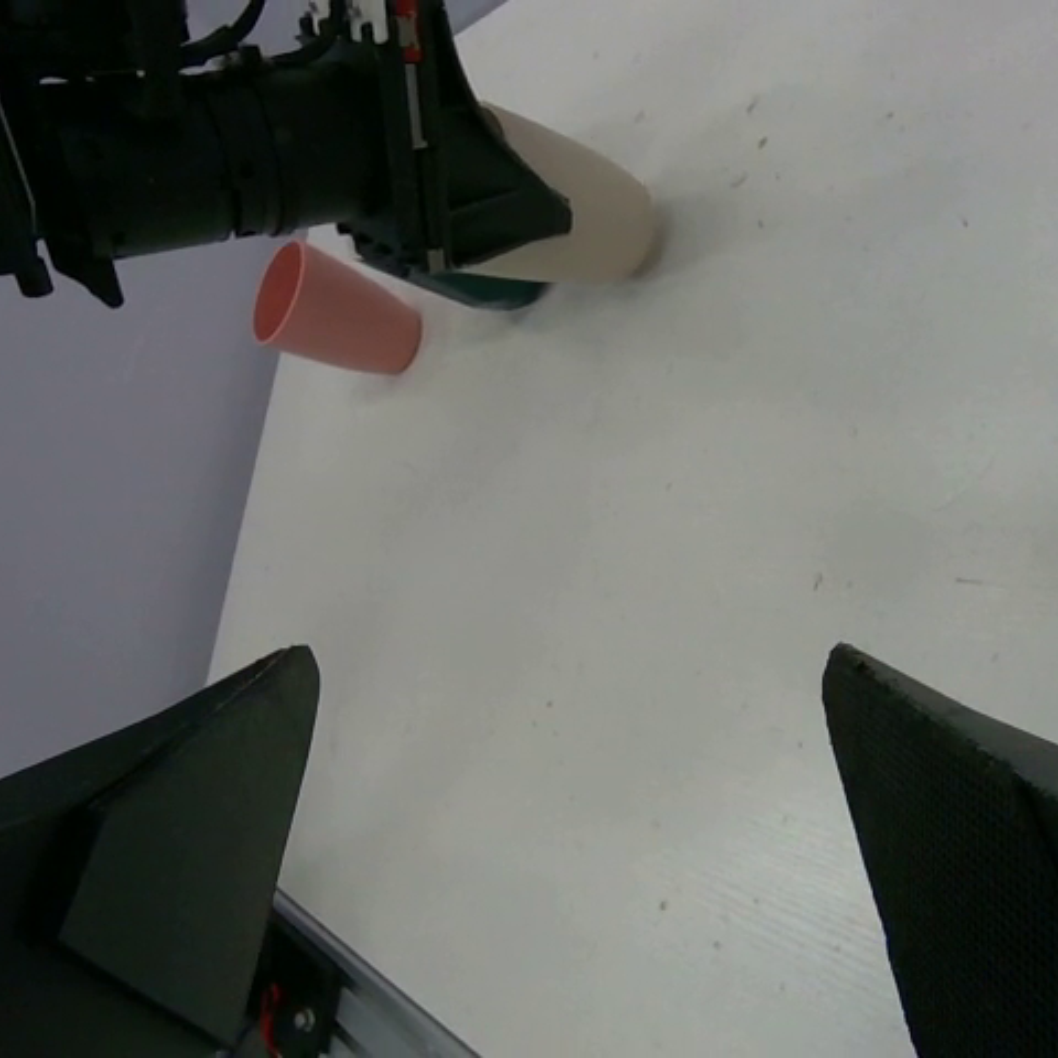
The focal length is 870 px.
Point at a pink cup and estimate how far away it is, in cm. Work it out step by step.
Pixel: (322, 309)
Edge pixels: (260, 285), (419, 338)
Span in the image = sqrt((419 - 260)**2 + (338 - 285)**2) = 168 px
True span ~ 12.0 cm
Distance = focal length * true span / span in the image = 870 * 12.0 / 168 = 62.1 cm
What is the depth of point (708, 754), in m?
0.388
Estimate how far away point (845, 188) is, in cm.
39.7
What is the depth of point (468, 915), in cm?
48.3
